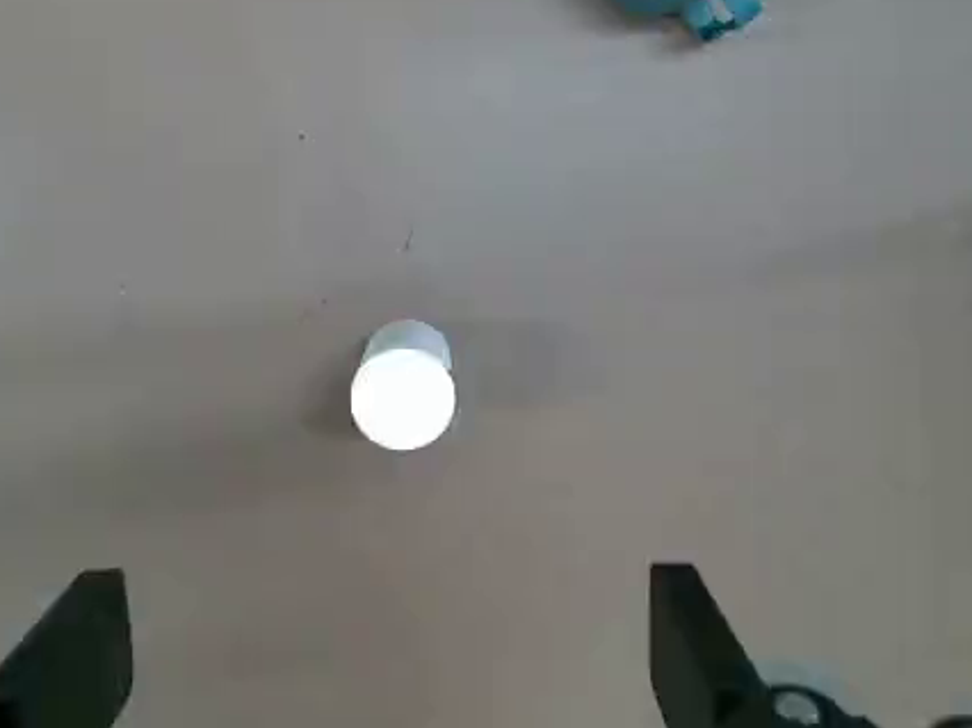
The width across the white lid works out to 56 mm.
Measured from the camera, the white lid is 481 mm away.
